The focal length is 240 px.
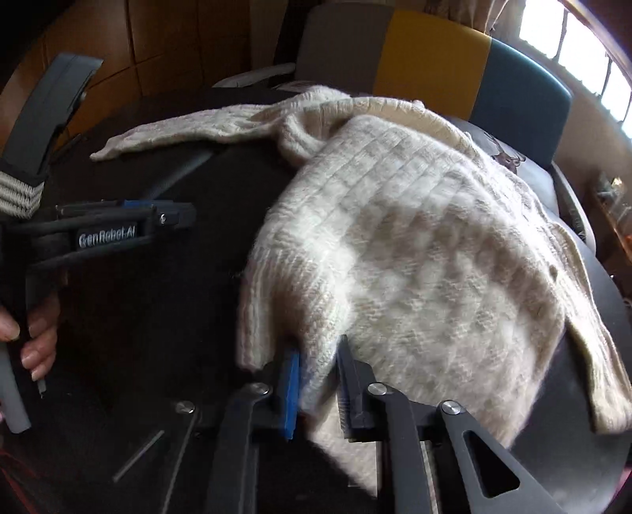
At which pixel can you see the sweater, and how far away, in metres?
(415,237), 0.148 metres

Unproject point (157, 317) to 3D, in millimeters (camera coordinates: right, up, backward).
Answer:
(-119, -30, -155)

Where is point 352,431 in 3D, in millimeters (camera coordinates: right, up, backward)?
(11, -48, -65)

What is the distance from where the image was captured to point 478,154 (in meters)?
0.274

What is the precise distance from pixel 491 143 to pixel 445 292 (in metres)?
0.726

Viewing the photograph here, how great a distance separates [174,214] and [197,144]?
8.28 inches

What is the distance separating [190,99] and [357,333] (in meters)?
0.654

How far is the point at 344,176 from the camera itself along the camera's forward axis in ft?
0.539

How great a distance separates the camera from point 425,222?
0.485 ft

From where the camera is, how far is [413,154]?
0.179 metres

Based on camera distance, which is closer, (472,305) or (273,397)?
(273,397)

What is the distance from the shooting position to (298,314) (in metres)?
0.118

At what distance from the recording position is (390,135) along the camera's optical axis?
184mm

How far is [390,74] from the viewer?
0.641 meters

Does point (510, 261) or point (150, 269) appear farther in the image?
point (150, 269)

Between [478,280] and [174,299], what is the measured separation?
0.704 feet

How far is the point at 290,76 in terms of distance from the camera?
823 millimetres

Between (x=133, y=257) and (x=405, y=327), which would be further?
(x=133, y=257)
